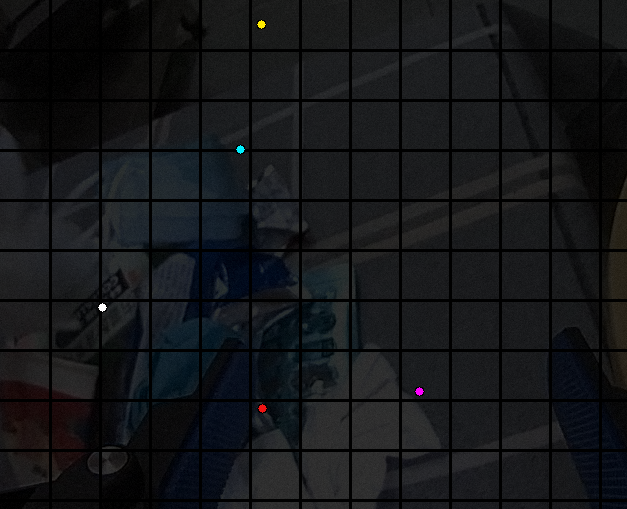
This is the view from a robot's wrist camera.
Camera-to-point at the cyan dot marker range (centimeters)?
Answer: 37.3
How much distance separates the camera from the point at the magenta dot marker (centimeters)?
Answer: 23.2
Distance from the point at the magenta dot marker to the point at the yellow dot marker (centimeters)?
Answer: 84.2
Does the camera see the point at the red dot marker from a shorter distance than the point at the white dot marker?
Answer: yep
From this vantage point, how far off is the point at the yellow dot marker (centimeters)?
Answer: 92.7
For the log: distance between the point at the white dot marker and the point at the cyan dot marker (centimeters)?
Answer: 13.7
